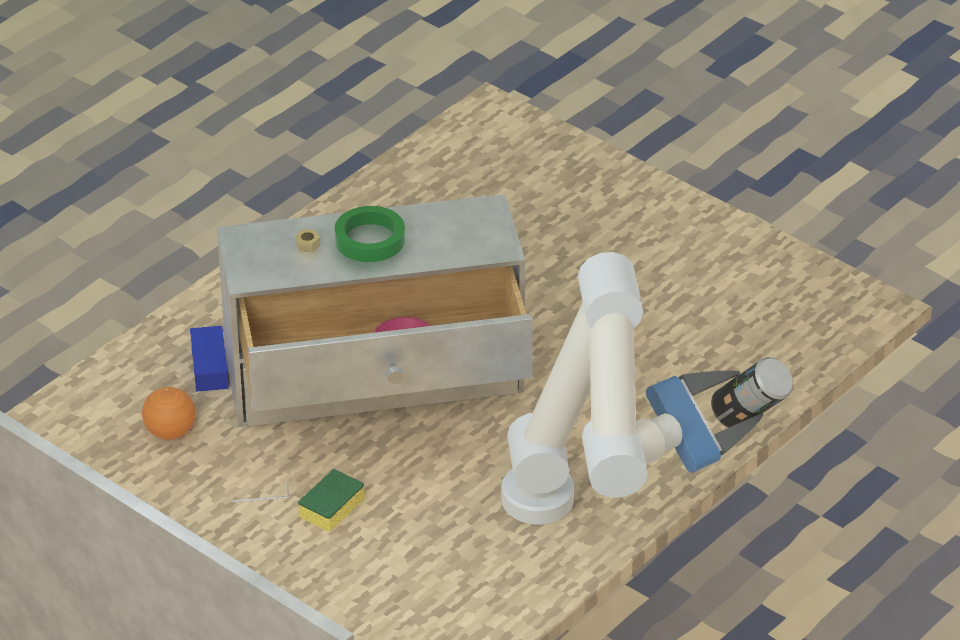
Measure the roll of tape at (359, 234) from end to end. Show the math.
Real size: about 10.3 cm
Opposite edges: (335, 234), (404, 234)
Size in the image = 404 - 335 = 69 px
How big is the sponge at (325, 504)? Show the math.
Real size: about 9.4 cm
Opposite edges: (308, 521), (353, 479)
Size in the image = sqrt((353 - 308)^2 + (521 - 479)^2) = 62 px
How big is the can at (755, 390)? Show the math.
Real size: about 12.9 cm
Opposite edges: (716, 416), (787, 369)
Size in the image = sqrt((787 - 716)^2 + (416 - 369)^2) = 85 px
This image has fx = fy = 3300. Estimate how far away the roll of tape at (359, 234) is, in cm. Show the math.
Distance from the camera = focal length * real size / size in the image = 3300 * 10.3 / 69 = 492.6 cm
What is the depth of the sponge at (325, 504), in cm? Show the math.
Distance from the camera = focal length * real size / size in the image = 3300 * 9.4 / 62 = 500.3 cm
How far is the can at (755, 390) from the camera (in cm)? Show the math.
Distance from the camera = focal length * real size / size in the image = 3300 * 12.9 / 85 = 500.8 cm
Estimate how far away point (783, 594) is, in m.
5.812
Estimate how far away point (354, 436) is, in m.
5.009
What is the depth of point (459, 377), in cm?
487.6
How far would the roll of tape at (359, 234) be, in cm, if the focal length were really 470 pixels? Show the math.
Distance from the camera = focal length * real size / size in the image = 470 * 10.3 / 69 = 70.2 cm
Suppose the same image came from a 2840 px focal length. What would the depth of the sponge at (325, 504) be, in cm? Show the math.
Distance from the camera = focal length * real size / size in the image = 2840 * 9.4 / 62 = 430.6 cm
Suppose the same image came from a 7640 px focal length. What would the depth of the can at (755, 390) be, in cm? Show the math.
Distance from the camera = focal length * real size / size in the image = 7640 * 12.9 / 85 = 1159.5 cm
